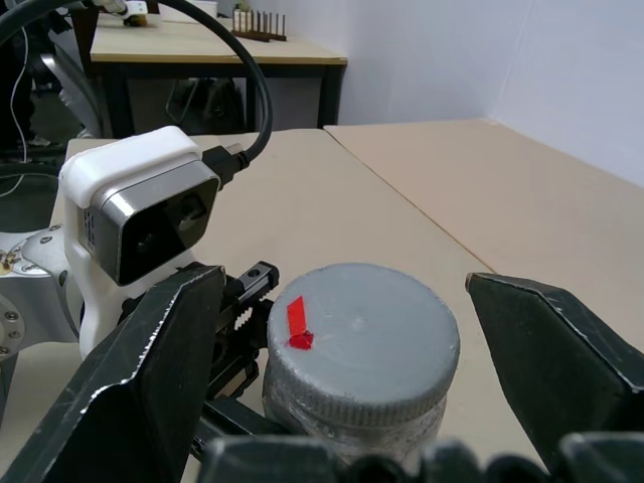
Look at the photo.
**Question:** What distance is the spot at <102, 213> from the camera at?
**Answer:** 5 in

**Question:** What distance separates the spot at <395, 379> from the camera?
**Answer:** 3 in

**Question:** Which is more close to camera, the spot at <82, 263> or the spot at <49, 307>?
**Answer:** The spot at <82, 263>

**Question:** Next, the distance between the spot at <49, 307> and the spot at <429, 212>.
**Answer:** 16 in

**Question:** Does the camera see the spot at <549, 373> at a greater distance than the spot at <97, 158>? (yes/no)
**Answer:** No

